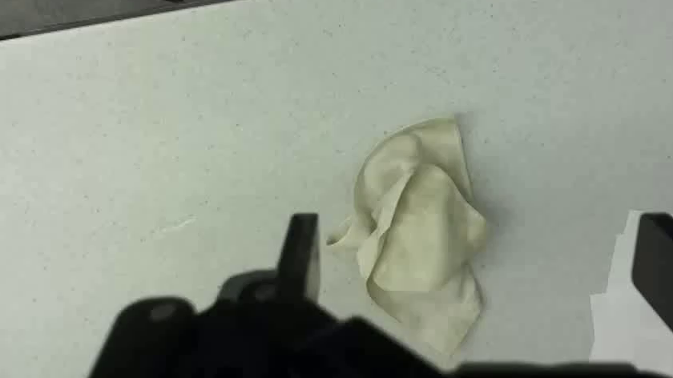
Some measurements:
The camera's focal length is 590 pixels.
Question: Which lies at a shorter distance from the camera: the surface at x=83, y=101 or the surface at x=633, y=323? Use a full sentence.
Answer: In the comparison between the surface at x=83, y=101 and the surface at x=633, y=323, the closer to the camera is the surface at x=83, y=101.

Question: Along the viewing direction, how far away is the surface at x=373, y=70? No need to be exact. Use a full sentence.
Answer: The camera is separated from the surface at x=373, y=70 by 55 cm.

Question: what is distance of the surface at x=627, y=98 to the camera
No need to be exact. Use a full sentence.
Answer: From where the picture was taken, the surface at x=627, y=98 is about 57 cm away.

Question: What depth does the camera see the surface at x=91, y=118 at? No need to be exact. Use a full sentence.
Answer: The surface at x=91, y=118 appears at a camera distance of 55 cm.

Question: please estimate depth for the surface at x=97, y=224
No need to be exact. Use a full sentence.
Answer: The depth of the surface at x=97, y=224 is 59 cm.

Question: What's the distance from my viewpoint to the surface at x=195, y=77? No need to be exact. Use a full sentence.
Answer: The distance between the camera and the surface at x=195, y=77 comes out to 54 cm.

